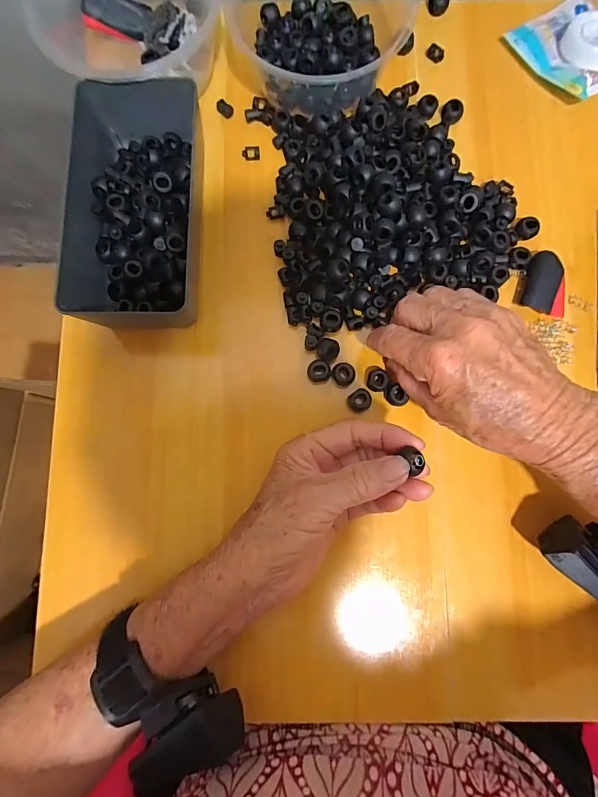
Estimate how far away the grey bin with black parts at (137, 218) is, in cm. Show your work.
Endpoints: (138, 81), (127, 327)
True span ≈ 19.2 cm
Apparent span = √((138 - 127)² + (327 - 81)²) = 246 px
Focal length ≈ 380 px
Distance from the camera = focal length · true span / apparent span = 380 · 19.2 / 246 = 29.7 cm
